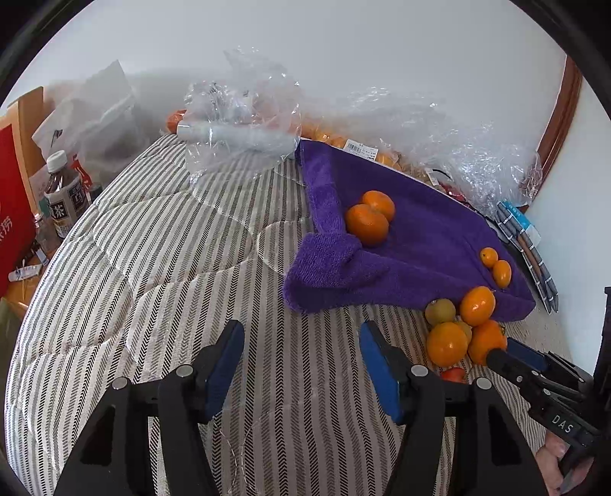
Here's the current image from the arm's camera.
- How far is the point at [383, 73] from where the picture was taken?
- ~319mm
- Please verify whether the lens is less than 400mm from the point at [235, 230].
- yes
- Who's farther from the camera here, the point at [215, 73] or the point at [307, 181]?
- the point at [215, 73]
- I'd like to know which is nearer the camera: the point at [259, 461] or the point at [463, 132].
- the point at [259, 461]
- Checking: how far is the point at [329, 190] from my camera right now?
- ~197mm
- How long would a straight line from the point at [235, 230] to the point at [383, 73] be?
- ~423mm
